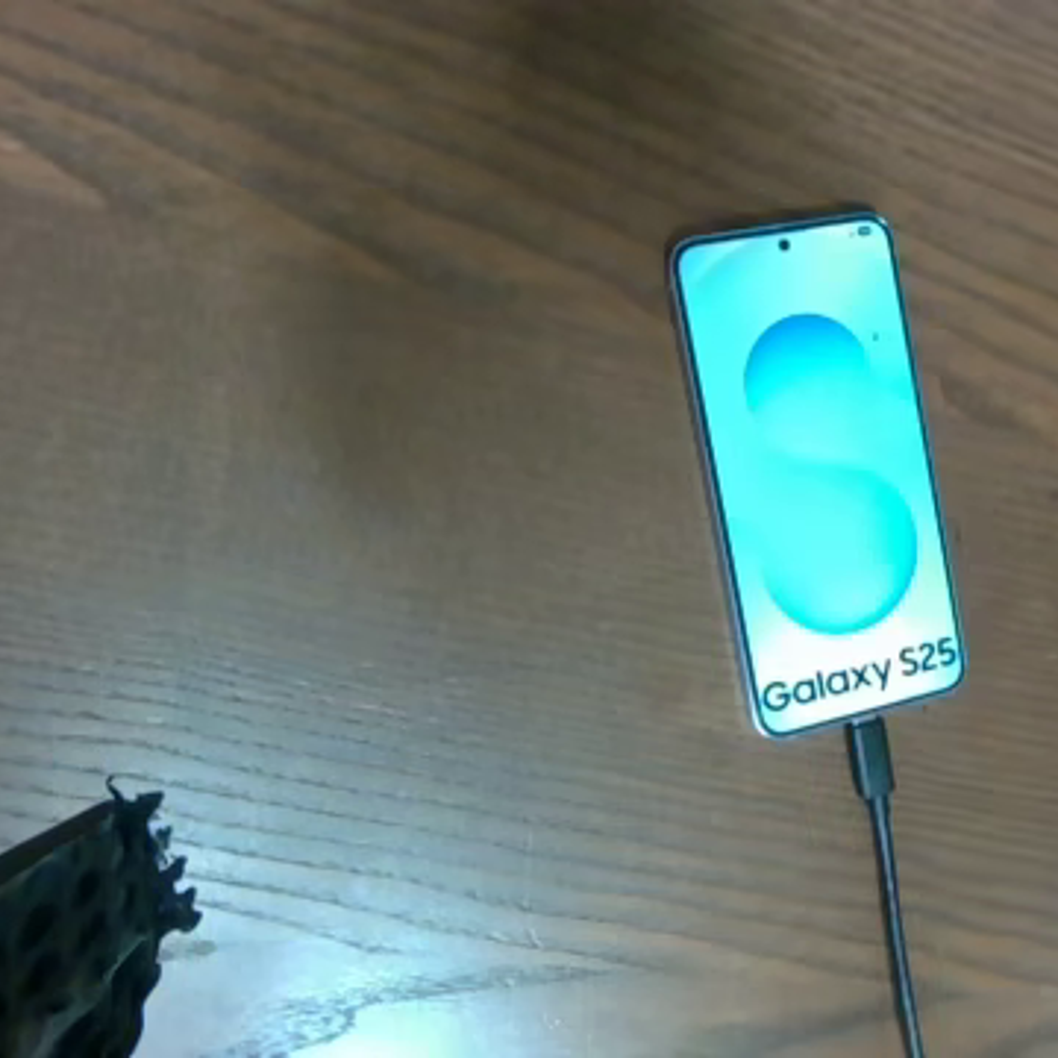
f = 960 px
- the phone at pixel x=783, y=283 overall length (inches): 6
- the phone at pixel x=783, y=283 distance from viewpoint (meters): 0.27
